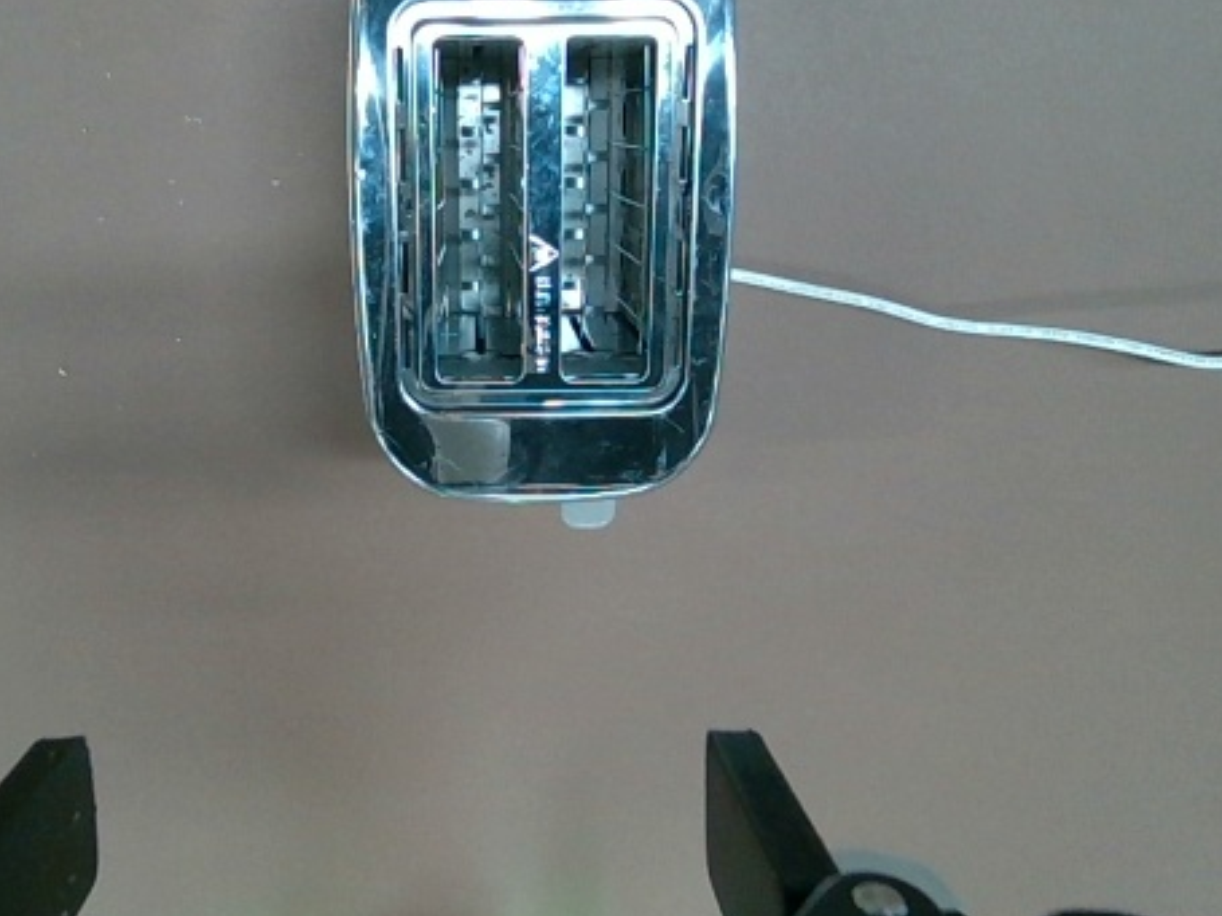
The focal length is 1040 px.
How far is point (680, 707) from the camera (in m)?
0.662
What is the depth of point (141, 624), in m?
0.651
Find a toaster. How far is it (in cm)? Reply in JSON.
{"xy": [541, 184], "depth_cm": 41.4}
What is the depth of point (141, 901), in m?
0.697
